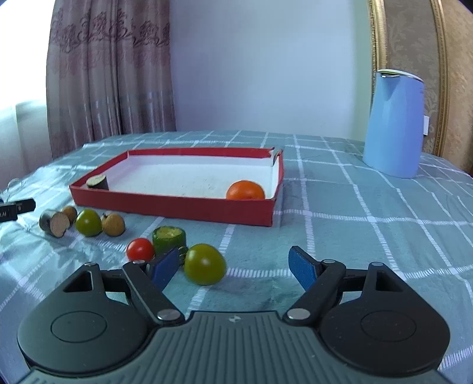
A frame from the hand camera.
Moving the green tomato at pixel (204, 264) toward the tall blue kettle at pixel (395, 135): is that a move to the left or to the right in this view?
right
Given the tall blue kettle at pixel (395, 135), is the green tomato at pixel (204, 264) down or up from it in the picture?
down
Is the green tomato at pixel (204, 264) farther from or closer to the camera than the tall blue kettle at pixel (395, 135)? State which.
closer
